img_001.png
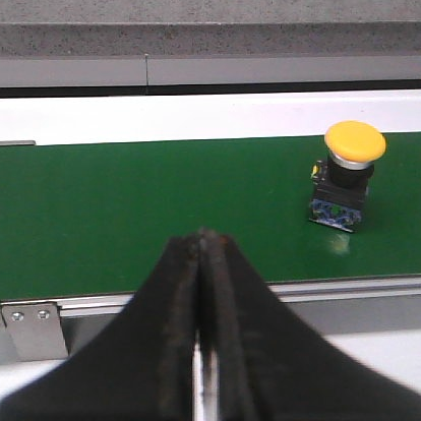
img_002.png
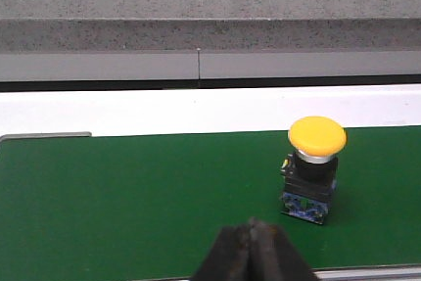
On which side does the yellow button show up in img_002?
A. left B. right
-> B
